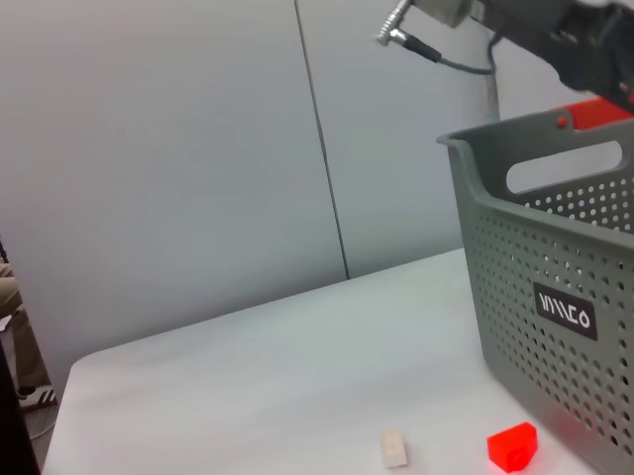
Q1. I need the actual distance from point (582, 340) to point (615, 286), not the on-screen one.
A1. 5.2 cm

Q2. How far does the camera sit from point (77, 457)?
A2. 50.0 cm

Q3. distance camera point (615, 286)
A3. 29.4 cm

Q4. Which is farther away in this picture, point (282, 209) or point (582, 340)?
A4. point (282, 209)

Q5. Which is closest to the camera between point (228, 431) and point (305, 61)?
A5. point (228, 431)

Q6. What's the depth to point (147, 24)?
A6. 69.6 cm

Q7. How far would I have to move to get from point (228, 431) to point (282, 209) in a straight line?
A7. 35.5 cm

